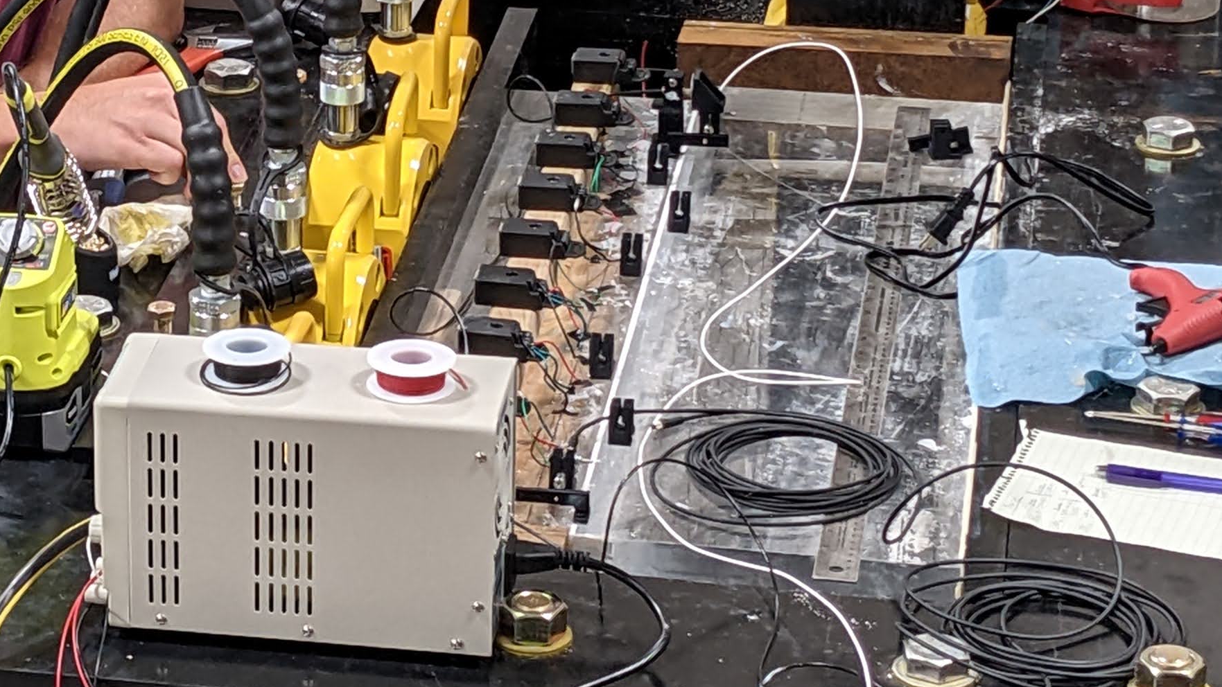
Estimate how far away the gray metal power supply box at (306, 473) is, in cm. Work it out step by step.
Edges: (93, 492), (513, 492)
True size ≈ 24.2 cm
Size in the image = 513 - 93 = 420 px
Focal length ≈ 3020 px
Distance = focal length * true size / size in the image = 3020 * 24.2 / 420 = 174.0 cm
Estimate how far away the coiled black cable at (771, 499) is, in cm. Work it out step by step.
Edges: (655, 459), (903, 459)
True size ≈ 17.0 cm
Size in the image = 903 - 655 = 248 px
Distance = focal length * true size / size in the image = 3020 * 17.0 / 248 = 207.0 cm
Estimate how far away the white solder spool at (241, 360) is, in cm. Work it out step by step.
Edges: (203, 360), (291, 360)
True size ≈ 5.0 cm
Size in the image = 291 - 203 = 88 px
Distance = focal length * true size / size in the image = 3020 * 5.0 / 88 = 171.6 cm
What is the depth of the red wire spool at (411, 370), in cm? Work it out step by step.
Edges: (368, 362), (454, 362)
True size ≈ 4.8 cm
Size in the image = 454 - 368 = 86 px
Distance = focal length * true size / size in the image = 3020 * 4.8 / 86 = 168.6 cm
